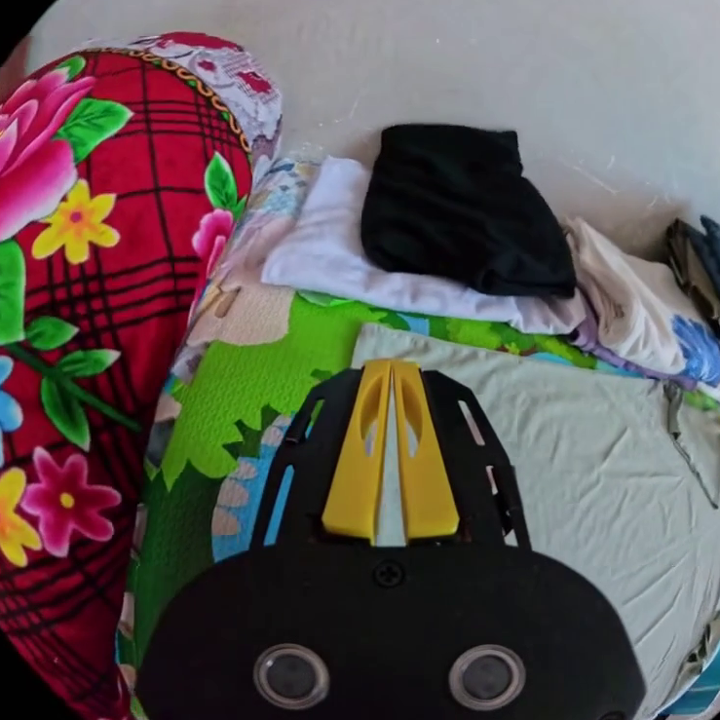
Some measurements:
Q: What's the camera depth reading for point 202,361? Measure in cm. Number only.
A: 26.6
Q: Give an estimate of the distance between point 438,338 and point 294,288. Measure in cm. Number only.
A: 18.5
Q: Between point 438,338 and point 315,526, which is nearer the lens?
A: point 315,526
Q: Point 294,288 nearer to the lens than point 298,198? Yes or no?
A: Yes
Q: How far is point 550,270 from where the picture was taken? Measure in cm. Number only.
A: 30.1
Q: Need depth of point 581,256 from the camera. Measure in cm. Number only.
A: 31.9
